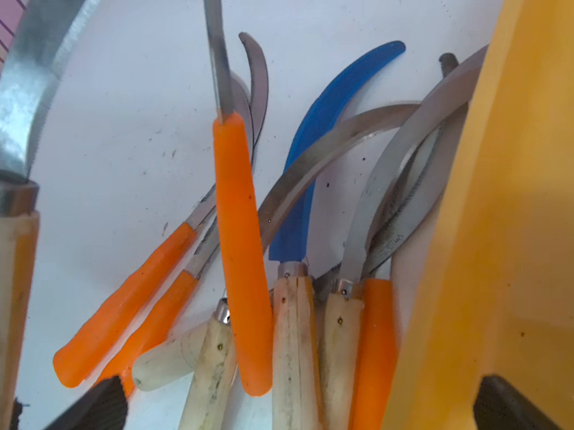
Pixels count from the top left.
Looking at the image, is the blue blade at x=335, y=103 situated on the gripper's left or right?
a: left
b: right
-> b: right
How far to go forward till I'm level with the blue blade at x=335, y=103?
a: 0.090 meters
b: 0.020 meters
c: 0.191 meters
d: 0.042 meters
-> c: 0.191 meters
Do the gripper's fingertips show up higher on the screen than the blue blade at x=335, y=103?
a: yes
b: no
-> b: no
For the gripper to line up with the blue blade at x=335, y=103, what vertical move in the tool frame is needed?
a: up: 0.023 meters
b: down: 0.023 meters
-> a: up: 0.023 meters
